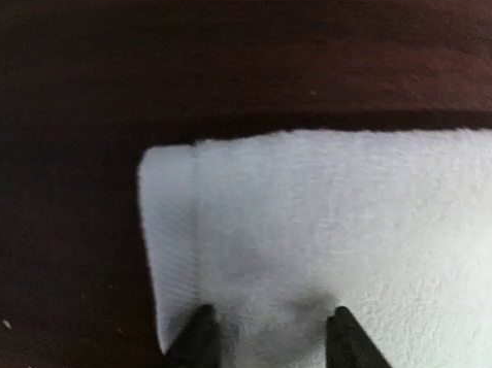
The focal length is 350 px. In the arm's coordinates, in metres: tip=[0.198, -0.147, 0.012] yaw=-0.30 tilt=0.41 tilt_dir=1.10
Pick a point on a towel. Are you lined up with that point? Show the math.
Towel: pixel (450, 236)
Where the gripper would land: (272, 316)
Error right in the image ≈ 0.057 m
Error up in the image ≈ 0.023 m
Image right, in the arm's axes = (cos(yaw), sin(yaw)) = (cos(-0.30), sin(-0.30)) = (0.955, -0.296)
Image up, in the arm's axes = (-sin(yaw), cos(yaw)) = (0.296, 0.955)
Move = error right * image right + error up * image up = 0.057 * (0.955, -0.296) + 0.023 * (0.296, 0.955) = (0.061, 0.005) m
Target = tip + move = (0.198, -0.147) + (0.061, 0.005) = (0.259, -0.142) m
Distance to move = sqrt(0.061^2 + 0.005^2) = 0.061 m
Lined up (within 0.02 m)? 0.061 >= 0.02, so no
